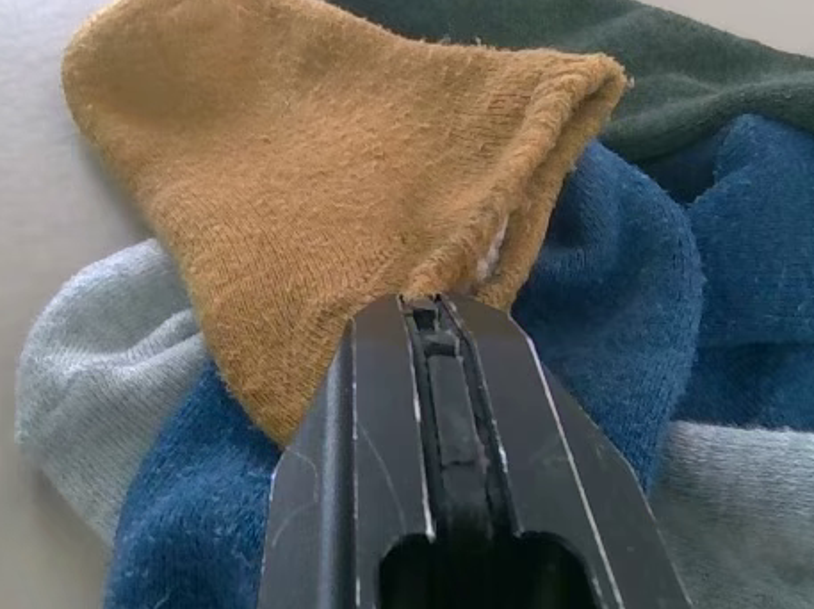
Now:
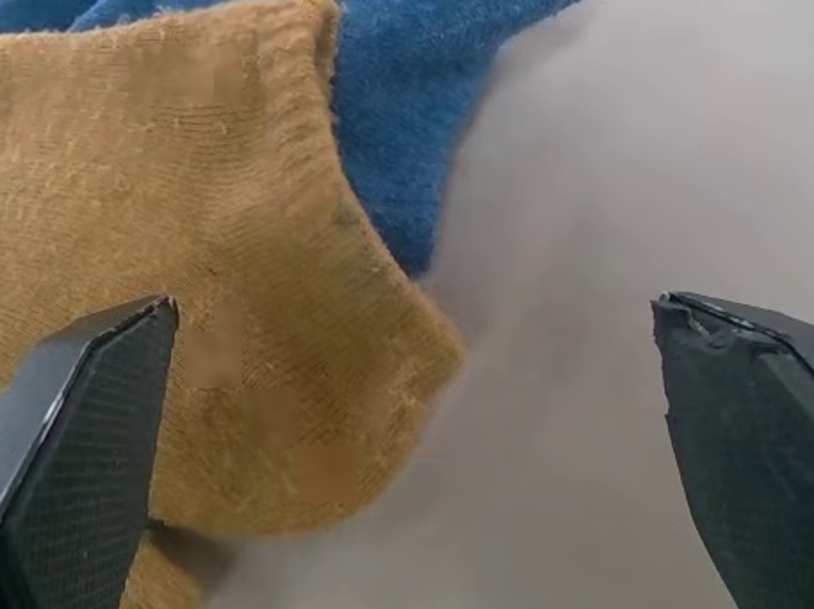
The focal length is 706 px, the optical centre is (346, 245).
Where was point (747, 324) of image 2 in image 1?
on the gripper
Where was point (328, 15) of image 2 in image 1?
moved
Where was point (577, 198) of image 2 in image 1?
out of view
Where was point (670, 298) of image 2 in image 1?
on the gripper
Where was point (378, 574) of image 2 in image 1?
out of view
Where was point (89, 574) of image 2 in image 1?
on the gripper
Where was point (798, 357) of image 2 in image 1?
on the gripper
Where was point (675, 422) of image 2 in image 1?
on the gripper
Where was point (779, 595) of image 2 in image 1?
on the gripper
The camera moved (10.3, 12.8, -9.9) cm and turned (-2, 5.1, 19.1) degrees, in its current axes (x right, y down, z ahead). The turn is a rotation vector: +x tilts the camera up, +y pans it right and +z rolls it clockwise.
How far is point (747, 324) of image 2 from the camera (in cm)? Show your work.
In image 1: it moves with the camera, so can't triangulate
Depth by eye ≈ 7.9 cm
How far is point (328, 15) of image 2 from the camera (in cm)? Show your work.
In image 1: it moved, so can't triangulate
Depth by eye ≈ 11.9 cm
